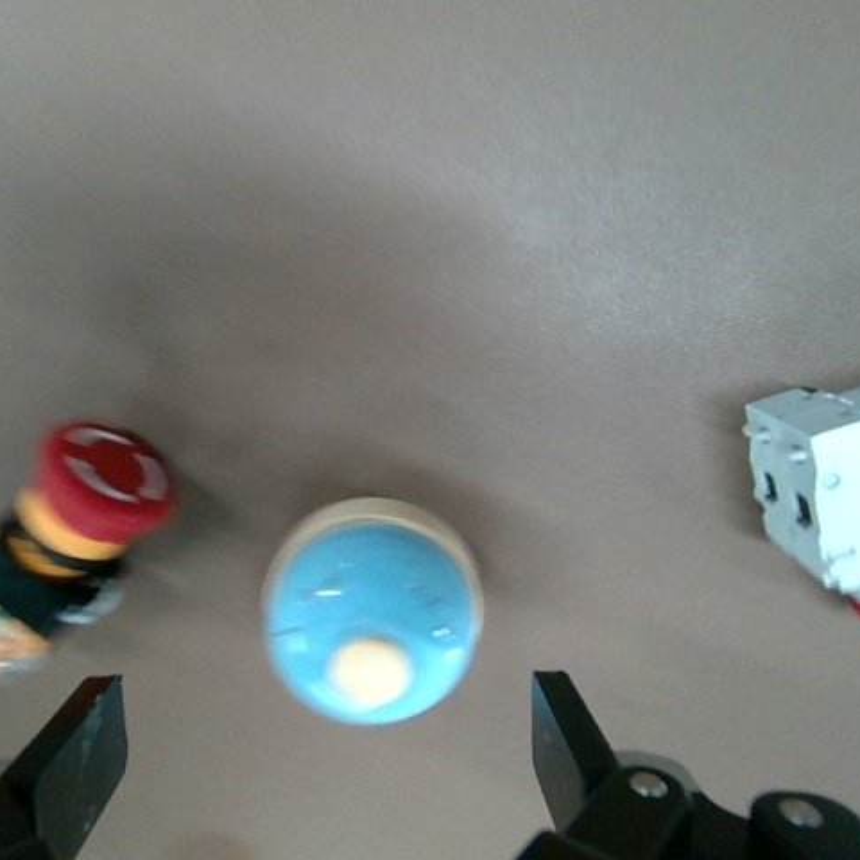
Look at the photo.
1. Camera's view: is rightward or leftward the way to push the white breaker @ column 853, row 493 so it ends up touching the red-capped push button @ column 67, row 538?
Leftward
2. Sliding the red-capped push button @ column 67, row 538 straight sideways out of the frame, which way is the longer trip, right or left?
Right
